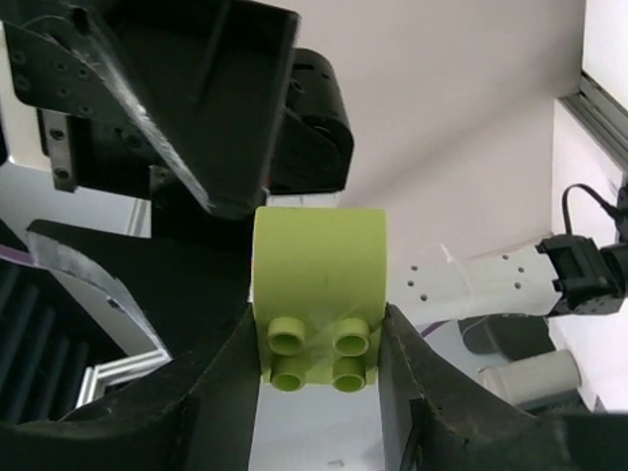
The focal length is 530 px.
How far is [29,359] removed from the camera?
310.9 centimetres

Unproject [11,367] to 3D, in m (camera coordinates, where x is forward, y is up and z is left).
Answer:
(3.078, -0.757, 1.726)

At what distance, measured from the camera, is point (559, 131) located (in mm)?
776

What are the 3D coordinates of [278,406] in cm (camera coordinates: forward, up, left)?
(289.5, -93.9, 19.0)

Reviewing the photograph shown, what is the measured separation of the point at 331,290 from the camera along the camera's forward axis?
0.398ft

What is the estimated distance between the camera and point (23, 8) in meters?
0.168

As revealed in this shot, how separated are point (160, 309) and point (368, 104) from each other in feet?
1.934

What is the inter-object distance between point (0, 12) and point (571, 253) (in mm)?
540

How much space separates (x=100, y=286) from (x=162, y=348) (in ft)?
0.163

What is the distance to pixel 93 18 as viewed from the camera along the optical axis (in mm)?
154

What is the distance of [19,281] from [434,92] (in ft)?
10.223

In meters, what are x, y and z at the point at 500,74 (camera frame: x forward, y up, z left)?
(0.725, 0.223, -0.259)

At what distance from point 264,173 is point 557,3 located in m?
0.681

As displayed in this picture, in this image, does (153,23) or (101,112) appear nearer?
(153,23)

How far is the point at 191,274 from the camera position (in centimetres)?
22.4

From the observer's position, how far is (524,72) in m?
0.724

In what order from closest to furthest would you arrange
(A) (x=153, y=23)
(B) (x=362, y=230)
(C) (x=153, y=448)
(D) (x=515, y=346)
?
1. (C) (x=153, y=448)
2. (B) (x=362, y=230)
3. (A) (x=153, y=23)
4. (D) (x=515, y=346)

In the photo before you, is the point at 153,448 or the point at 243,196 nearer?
the point at 153,448

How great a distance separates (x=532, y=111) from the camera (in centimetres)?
76.8

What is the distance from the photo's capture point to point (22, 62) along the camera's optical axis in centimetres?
19.8

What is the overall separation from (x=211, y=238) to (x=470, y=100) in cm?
60.5

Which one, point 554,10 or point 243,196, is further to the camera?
point 554,10

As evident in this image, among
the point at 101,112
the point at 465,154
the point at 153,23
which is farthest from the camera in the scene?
the point at 465,154
